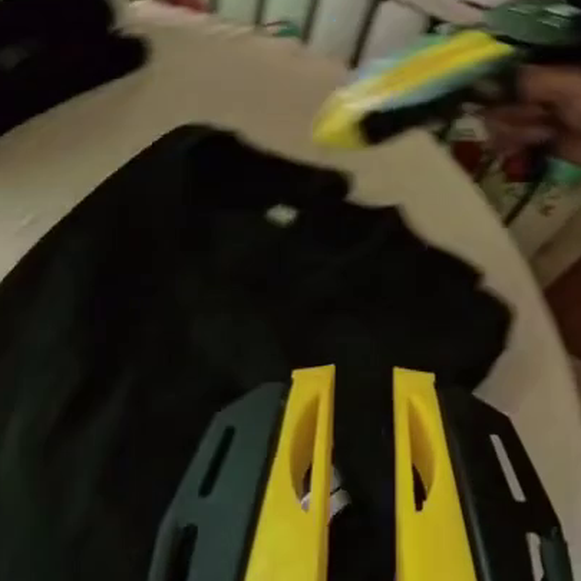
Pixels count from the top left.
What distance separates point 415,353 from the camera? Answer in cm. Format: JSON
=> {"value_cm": 26.6}
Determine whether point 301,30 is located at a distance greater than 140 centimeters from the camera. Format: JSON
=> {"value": false}
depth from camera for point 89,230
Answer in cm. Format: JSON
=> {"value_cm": 29.9}
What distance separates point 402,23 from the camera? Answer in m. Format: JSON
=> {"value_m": 0.755}
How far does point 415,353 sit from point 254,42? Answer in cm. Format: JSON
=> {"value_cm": 52.7}
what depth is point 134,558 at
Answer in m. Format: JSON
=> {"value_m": 0.183}
